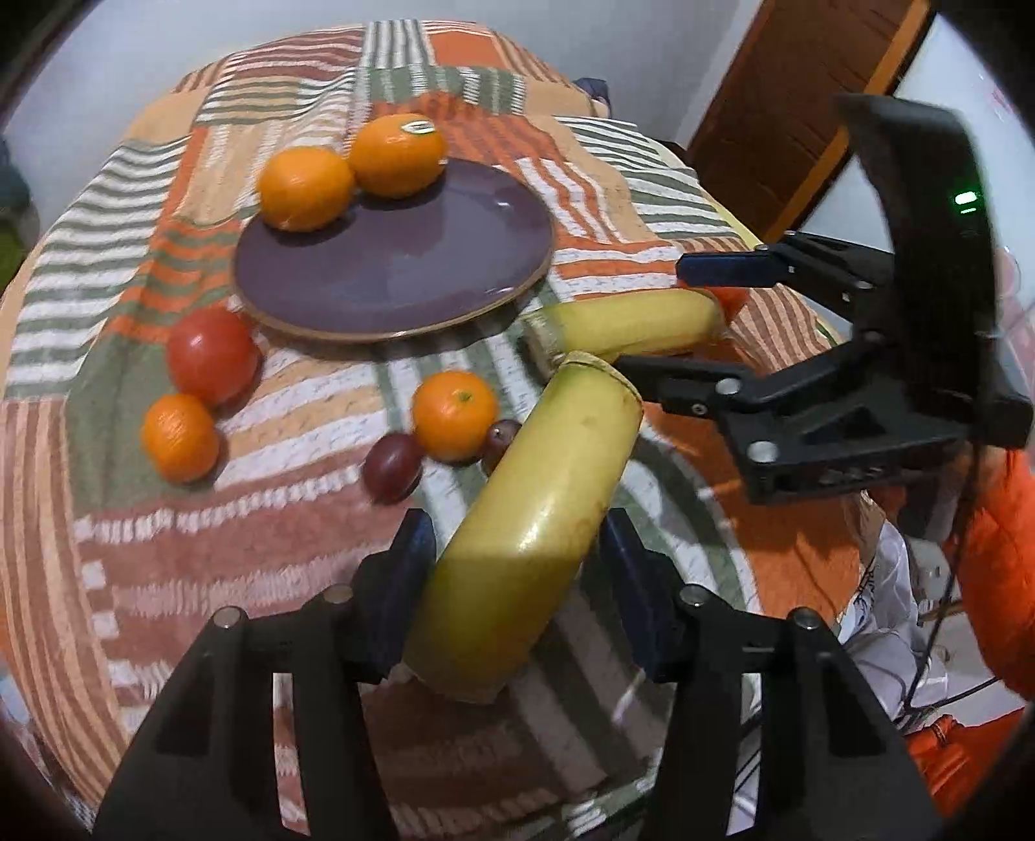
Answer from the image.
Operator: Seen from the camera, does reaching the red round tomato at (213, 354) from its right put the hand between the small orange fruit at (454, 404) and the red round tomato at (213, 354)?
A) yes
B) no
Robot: A)
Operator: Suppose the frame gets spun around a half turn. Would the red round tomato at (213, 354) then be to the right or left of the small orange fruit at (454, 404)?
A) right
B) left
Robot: A)
